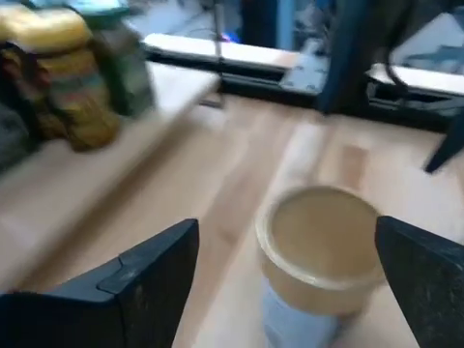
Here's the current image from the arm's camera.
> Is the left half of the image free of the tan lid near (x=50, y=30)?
no
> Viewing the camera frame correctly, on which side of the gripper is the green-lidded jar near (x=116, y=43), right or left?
left
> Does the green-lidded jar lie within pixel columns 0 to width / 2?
yes
